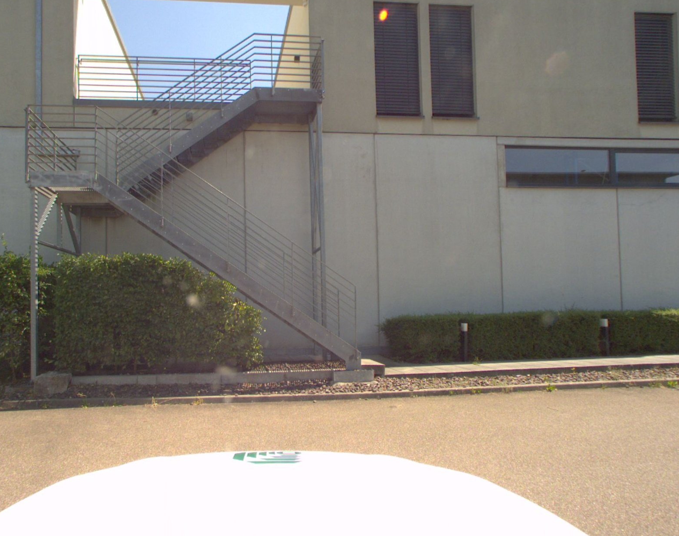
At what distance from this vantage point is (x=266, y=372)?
6.52 metres

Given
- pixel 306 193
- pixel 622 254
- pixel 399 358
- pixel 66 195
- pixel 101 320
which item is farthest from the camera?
pixel 622 254

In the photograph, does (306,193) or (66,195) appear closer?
(66,195)

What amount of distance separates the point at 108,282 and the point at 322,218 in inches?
186

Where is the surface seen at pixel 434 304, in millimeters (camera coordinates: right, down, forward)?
(1981, 805, 9839)

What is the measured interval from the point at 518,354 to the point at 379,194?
13.9ft

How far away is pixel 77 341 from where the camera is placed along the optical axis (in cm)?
570

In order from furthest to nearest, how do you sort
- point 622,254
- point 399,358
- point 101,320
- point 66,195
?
point 622,254 → point 399,358 → point 66,195 → point 101,320

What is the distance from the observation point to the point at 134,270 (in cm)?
601

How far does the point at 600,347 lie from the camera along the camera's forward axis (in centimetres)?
983

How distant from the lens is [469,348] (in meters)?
8.79

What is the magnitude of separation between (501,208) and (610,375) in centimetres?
416

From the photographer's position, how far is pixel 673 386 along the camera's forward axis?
7.56 m

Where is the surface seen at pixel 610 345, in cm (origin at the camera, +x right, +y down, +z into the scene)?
(532, 159, 965)

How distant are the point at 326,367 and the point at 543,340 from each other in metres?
4.60

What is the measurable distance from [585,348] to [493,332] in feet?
6.63

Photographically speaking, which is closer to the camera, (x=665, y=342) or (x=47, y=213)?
(x=47, y=213)

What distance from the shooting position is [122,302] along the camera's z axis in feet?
19.4

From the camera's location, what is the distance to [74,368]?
5759 millimetres

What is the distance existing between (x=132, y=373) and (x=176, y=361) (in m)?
1.23

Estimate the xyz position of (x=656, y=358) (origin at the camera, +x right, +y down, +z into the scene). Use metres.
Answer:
(5.61, 1.66, 8.83)

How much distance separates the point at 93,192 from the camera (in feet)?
22.7

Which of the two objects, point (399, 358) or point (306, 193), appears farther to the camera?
point (306, 193)
